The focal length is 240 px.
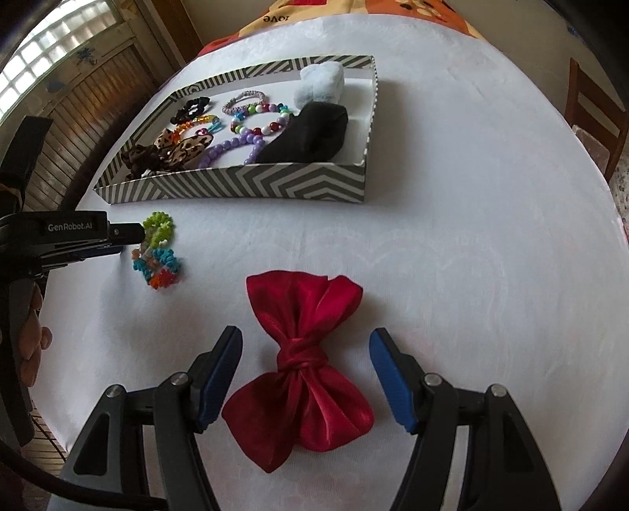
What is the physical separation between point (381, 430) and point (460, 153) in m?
0.22

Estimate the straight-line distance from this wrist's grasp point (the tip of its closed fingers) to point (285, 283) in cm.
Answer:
3.0

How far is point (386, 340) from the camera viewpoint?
0.337 ft

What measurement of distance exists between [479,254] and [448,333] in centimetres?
5.7

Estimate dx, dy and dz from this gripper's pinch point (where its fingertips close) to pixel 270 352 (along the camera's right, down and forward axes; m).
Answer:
(-0.020, 0.012, 0.001)

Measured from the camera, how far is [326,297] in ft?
0.38

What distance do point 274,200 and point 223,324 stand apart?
0.310 ft

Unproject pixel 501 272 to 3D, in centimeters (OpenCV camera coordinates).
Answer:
(12.9, 0.3, 11.8)

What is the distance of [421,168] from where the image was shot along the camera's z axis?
0.524ft

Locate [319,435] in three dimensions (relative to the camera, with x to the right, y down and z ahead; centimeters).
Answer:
(0.7, 7.5, 8.9)

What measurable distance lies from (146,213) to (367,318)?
22.9 cm

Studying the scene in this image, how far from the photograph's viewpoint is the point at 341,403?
91 millimetres

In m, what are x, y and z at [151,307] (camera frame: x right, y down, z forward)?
(-0.120, 0.031, 0.160)

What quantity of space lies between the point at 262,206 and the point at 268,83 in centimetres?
24.0

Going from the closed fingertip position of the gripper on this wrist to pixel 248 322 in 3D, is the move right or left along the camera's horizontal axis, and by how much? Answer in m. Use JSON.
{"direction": "left", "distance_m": 0.034}

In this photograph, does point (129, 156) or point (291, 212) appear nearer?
point (291, 212)

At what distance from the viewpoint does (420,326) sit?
11.9 cm

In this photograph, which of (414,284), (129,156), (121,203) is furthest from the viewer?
(121,203)

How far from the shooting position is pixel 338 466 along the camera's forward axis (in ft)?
0.32

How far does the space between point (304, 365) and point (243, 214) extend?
0.12 m

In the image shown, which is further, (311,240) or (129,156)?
(129,156)

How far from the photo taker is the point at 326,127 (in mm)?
149

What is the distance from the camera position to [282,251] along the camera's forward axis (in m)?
0.15

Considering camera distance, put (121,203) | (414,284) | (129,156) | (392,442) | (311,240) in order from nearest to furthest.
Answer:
(392,442)
(414,284)
(311,240)
(129,156)
(121,203)

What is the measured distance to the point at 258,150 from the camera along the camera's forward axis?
0.19 meters

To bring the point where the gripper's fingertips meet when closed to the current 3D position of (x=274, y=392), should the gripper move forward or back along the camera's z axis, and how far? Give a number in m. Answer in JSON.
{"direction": "back", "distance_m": 0.021}

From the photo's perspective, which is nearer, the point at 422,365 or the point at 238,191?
the point at 422,365
